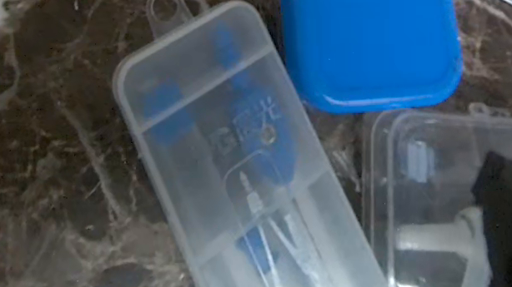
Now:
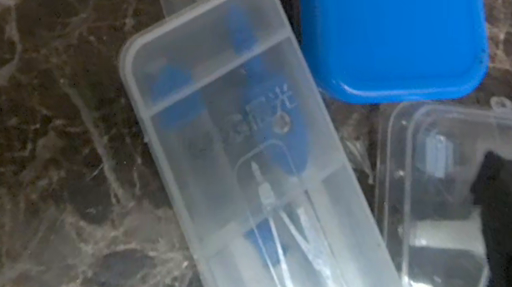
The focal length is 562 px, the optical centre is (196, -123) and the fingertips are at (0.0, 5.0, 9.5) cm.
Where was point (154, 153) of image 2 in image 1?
[148, 168]
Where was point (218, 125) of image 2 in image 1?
[207, 139]
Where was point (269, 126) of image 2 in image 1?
[256, 138]
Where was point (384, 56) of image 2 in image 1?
[361, 66]
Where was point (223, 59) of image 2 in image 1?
[210, 76]
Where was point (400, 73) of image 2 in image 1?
[378, 81]
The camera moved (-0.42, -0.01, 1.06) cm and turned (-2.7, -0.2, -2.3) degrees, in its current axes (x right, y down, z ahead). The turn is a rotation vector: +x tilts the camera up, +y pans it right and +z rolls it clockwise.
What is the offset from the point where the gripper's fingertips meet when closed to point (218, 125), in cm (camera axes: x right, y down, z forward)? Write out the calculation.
In image 1: (207, 139)
Lens distortion: small
Corrected for the turn = (207, 139) rotated by (2.7, 0.2, 2.3) degrees = (199, 108)
Shift in x = 199 − 218 = -19 px
Pixels from centre = 199 − 196 = 3 px
Depth = (focal length × move right − pixels from centre × move ahead) / shift = (562 × (-0.42) − 3 × 1.06) / (-19) = (-236.04 − 3.18) / (-19) = -239.22 / (-19) = 12.6 cm
Right of the camera ≈ 0.5 cm
Down from the camera ≈ 5.2 cm
From the fingertips = (right, down, depth) − fingertips = (0.5, 5.2, 12.6) − (0.0, 5.0, 9.5) = (0.5, 0.2, 3.1) cm
Would the fingertips close on that exact spot? no
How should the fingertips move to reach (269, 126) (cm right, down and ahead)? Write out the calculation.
In image 1: (256, 138)
Lens distortion: small
Corrected for the turn = (256, 138) rotated by (2.7, 0.2, 2.3) degrees = (247, 109)
Shift in x = 247 − 269 = -22 px
Pixels from centre = 247 − 196 = 51 px
Depth = (focal length × move right − pixels from centre × move ahead) / shift = (562 × (-0.42) − 51 × 1.06) / (-22) = (-236.04 − 54.06) / (-22) = -290.1 / (-22) = 13.2 cm
Right of the camera ≈ 1.7 cm
Down from the camera ≈ 5.5 cm
From the fingertips = (right, down, depth) − fingertips = (1.7, 5.5, 13.2) − (0.0, 5.0, 9.5) = (1.7, 0.5, 3.7) cm
Would the fingertips close on that exact spot? no
